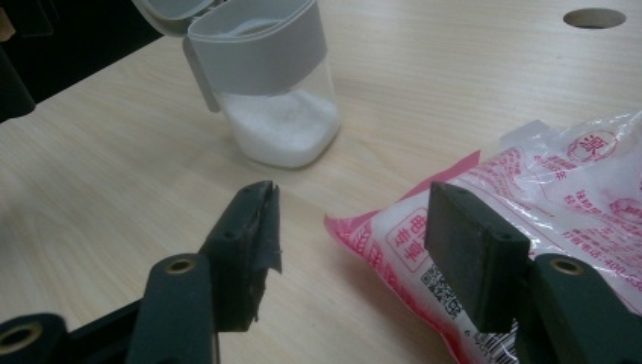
Could you tell me how far apart point (548, 88) and point (153, 55) really are? roughly 19.5 inches
Which has the lower depth value, point (574, 237) or point (67, 53)? The closer one is point (574, 237).
Of point (153, 55) and point (276, 346), which one is farther from the camera? Point (153, 55) is further away.
From where this photo was taken, how far away is point (539, 82)? Approximately 10.6 inches.
How far does point (451, 149) lie from the point of view of this shot? Its depth is about 9.3 inches.
Taking depth into account, what's the distance between point (276, 346) and point (451, 149)? Approximately 6.8 inches.
Is point (548, 88) more than 6 inches from where the picture was taken? True or false? True.
